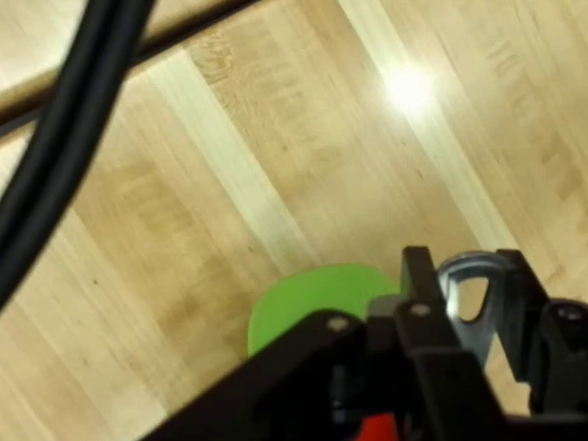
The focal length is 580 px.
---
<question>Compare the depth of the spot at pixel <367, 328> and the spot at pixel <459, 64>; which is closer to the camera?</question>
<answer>spot at pixel <367, 328></answer>
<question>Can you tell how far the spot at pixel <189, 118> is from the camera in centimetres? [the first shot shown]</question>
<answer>36.1</answer>
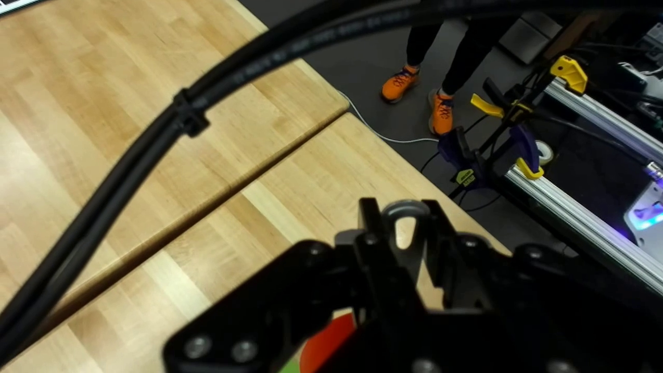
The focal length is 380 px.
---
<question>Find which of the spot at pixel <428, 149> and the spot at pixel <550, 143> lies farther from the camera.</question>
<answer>spot at pixel <428, 149></answer>
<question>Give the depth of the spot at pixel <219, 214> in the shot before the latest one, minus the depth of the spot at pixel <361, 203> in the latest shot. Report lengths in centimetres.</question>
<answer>20.5</answer>
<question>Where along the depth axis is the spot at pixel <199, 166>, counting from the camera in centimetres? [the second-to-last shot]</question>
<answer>36.4</answer>
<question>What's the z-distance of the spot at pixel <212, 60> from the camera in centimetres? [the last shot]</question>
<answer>53.2</answer>
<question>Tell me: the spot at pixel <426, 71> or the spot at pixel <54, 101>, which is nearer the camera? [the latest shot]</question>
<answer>spot at pixel <54, 101></answer>
